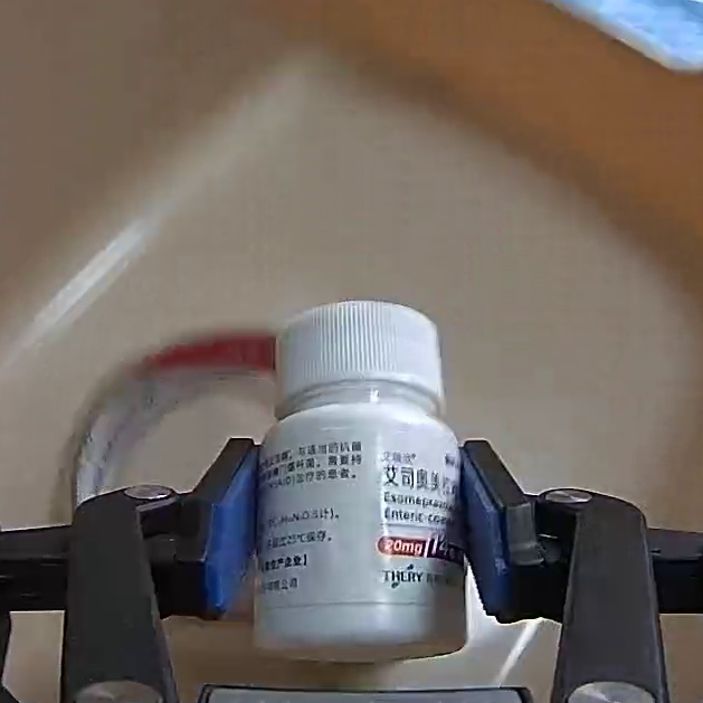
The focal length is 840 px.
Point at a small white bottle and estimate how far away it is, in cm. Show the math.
Location: (359, 465)
Opposite edges: (258, 481), (458, 481)
Size in the image = 458 - 258 = 200 px
Actual size ≈ 3.0 cm
Distance = focal length · actual size / size in the image = 840 · 3.0 / 200 = 12.6 cm
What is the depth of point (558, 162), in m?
0.29
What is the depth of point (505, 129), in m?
0.29
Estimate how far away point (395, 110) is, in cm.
30.0
